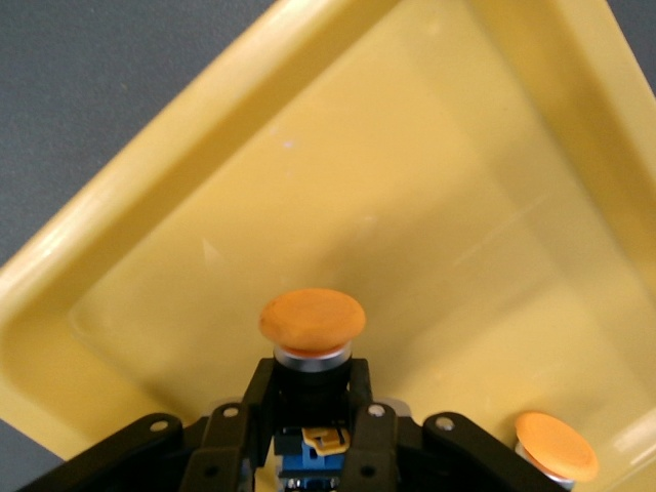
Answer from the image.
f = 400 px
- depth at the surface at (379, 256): 18 cm
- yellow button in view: Yes
